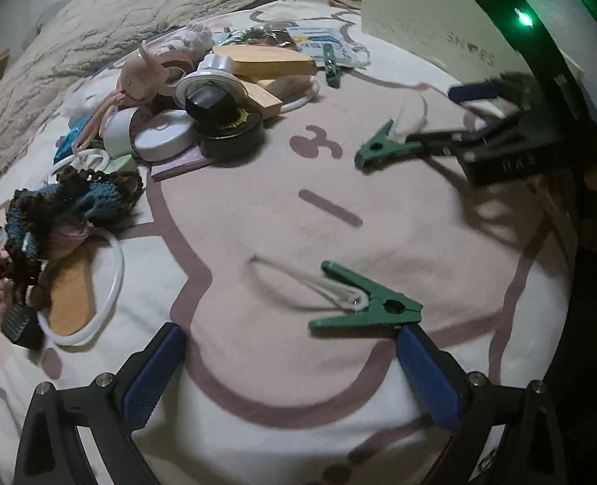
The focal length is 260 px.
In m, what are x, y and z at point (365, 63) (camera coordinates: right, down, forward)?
(0.074, -0.194, 0.223)

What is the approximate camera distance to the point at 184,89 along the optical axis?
0.464 feet

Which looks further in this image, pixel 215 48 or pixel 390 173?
pixel 215 48

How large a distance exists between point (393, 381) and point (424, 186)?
0.367 ft

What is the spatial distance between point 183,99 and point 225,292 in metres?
0.14

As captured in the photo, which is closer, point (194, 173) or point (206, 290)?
point (206, 290)

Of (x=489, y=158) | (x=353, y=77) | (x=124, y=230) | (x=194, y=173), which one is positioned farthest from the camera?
(x=353, y=77)

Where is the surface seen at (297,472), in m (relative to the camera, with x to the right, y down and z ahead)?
(0.001, 0.096, 0.075)

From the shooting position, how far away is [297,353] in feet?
0.34

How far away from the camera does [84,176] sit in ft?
0.37

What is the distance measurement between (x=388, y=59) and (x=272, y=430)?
34.7 centimetres

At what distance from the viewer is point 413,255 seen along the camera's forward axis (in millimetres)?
122

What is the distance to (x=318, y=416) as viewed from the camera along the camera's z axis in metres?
0.09

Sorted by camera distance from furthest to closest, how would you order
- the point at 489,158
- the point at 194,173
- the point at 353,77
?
the point at 353,77
the point at 194,173
the point at 489,158

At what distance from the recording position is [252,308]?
114mm

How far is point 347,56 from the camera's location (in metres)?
0.22

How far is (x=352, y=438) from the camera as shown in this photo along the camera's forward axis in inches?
3.26

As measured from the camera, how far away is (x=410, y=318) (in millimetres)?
102

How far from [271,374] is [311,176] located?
4.35 inches

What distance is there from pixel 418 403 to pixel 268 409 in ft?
0.22

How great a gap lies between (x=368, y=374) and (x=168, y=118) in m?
0.22

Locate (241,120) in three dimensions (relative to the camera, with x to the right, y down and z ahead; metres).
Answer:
(-0.037, -0.081, 0.153)

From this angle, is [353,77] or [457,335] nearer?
[457,335]
